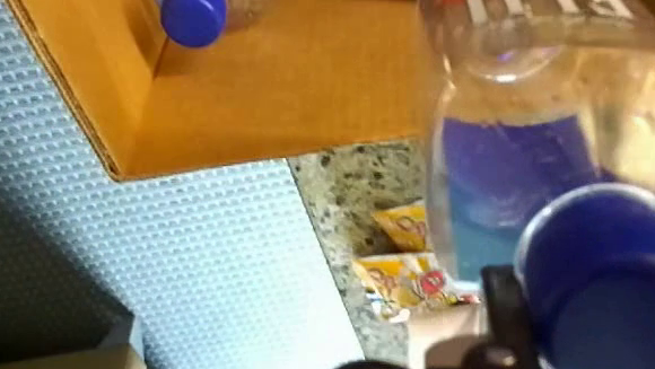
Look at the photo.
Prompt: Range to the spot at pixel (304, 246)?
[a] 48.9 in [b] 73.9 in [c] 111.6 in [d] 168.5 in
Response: b

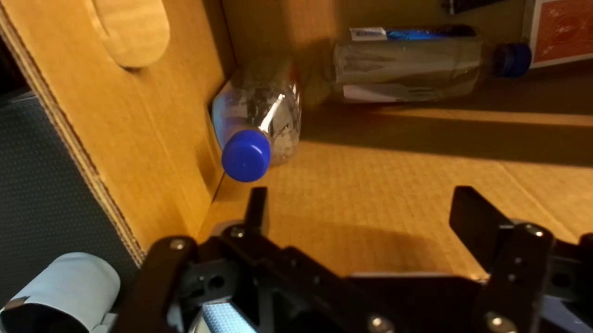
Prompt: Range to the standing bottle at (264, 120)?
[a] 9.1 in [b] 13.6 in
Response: a

